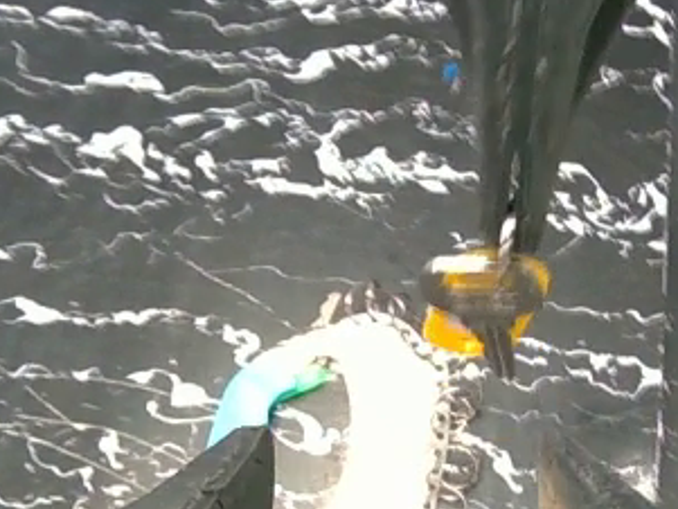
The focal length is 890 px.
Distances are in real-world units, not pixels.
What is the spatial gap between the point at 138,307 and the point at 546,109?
40.3cm

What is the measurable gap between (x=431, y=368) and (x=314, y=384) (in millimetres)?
64

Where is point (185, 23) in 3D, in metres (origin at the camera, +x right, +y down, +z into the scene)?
(-0.105, -0.159, 0.642)

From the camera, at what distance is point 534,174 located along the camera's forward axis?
0.16 meters

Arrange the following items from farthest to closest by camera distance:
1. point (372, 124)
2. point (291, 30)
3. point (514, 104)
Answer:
1. point (291, 30)
2. point (372, 124)
3. point (514, 104)

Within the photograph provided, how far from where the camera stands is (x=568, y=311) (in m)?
0.49

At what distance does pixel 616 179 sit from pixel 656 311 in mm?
94

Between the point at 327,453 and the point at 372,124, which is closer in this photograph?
the point at 327,453

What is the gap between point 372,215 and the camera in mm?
538

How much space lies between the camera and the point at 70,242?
0.55m

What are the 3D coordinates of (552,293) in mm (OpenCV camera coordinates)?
(122, 22, 496)

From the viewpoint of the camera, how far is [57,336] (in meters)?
0.52

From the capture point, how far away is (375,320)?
19.38 inches

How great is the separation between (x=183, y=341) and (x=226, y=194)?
10.2cm

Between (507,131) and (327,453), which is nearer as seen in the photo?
(507,131)

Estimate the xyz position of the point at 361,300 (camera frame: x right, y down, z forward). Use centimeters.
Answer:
(1.3, 2.7, 50.1)

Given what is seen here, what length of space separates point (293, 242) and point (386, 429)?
134mm

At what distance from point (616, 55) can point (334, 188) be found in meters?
0.21

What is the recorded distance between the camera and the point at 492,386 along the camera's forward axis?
1.538 feet

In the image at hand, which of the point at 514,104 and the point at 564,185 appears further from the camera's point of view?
the point at 564,185

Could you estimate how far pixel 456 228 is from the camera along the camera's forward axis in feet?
1.73

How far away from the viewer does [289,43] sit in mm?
621

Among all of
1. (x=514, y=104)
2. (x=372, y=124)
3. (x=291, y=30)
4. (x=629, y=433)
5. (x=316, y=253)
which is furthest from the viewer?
(x=291, y=30)
